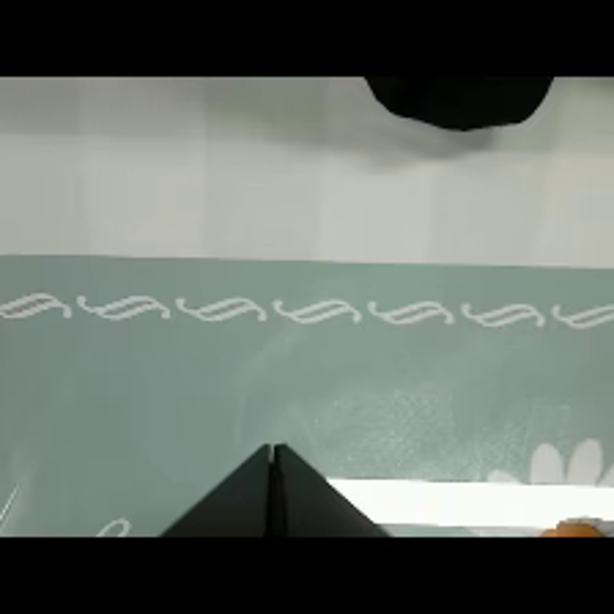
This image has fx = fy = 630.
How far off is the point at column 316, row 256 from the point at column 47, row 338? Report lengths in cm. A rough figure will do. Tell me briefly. About 11cm.
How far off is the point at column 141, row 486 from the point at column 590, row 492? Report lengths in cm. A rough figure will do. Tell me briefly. About 20cm.
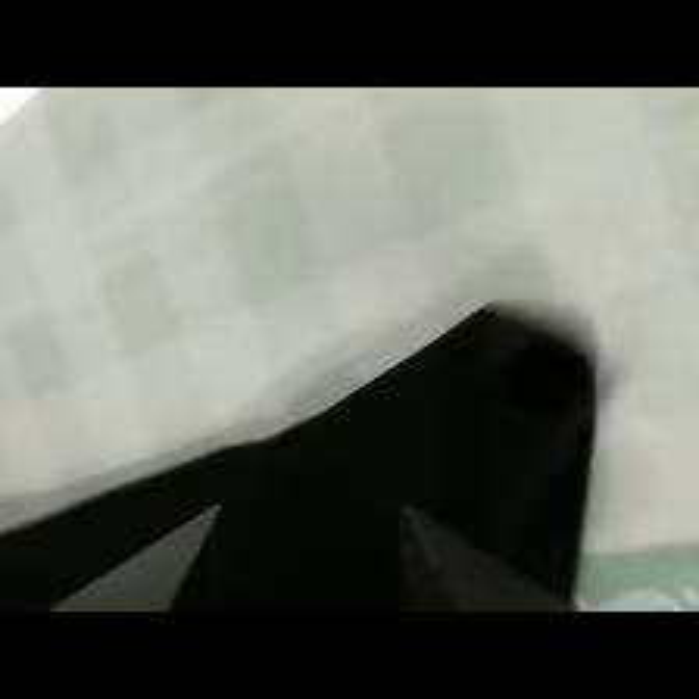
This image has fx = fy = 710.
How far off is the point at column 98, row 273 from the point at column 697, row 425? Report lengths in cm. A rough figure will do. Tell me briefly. About 27cm.
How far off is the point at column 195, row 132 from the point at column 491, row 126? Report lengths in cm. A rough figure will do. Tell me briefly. About 13cm.
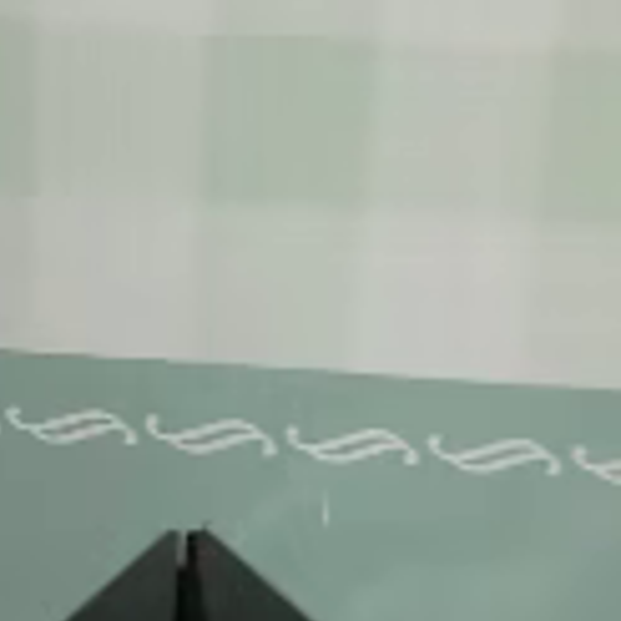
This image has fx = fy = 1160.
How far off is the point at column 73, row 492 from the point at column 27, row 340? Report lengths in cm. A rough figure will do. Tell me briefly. About 4cm.
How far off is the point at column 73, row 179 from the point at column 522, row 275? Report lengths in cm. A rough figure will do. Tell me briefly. About 12cm.
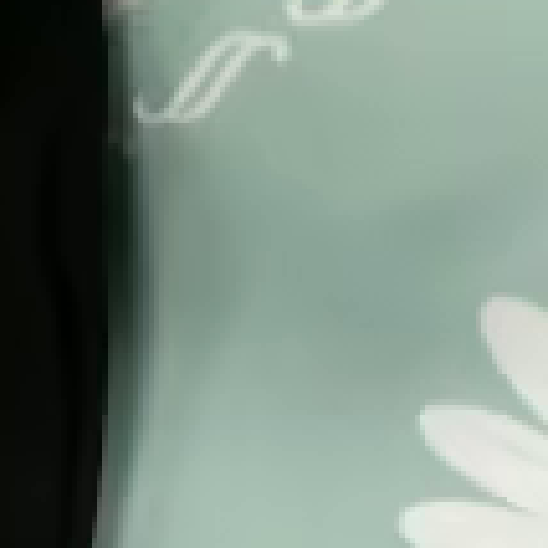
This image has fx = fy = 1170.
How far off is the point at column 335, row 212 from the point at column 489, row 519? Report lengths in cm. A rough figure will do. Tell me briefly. About 6cm.
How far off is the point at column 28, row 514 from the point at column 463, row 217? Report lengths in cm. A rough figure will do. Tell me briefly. About 11cm.
